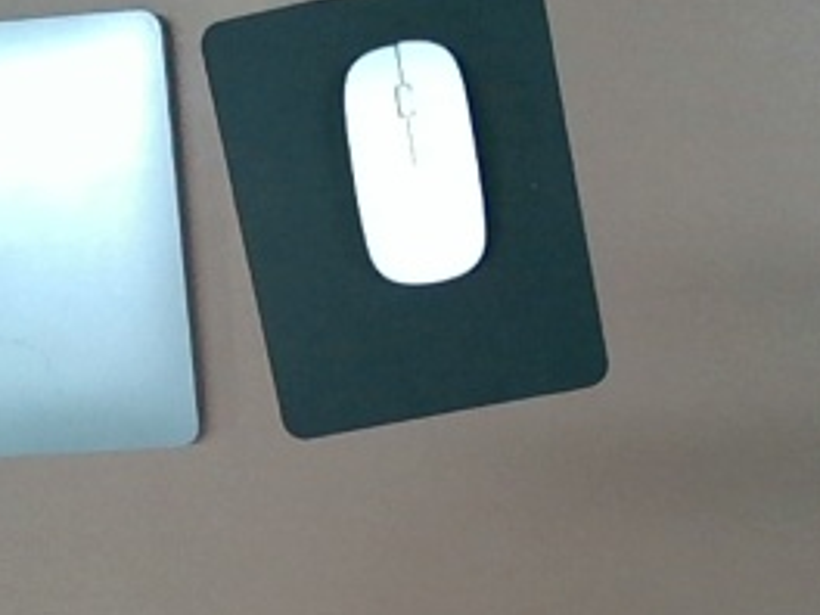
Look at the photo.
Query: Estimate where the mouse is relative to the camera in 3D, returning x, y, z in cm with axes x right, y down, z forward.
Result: (1.6, -9.3, 55.8)
